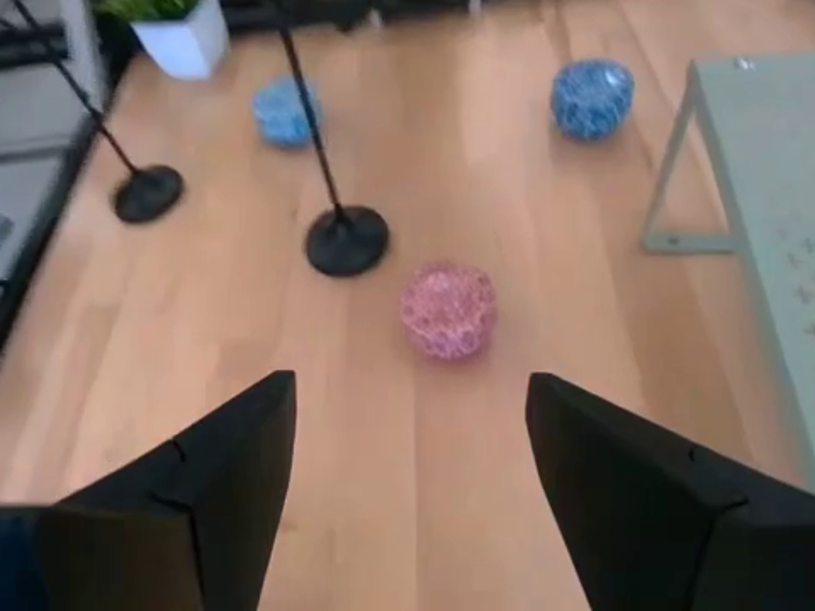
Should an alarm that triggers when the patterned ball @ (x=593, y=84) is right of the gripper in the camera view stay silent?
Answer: no
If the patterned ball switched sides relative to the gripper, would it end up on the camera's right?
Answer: no
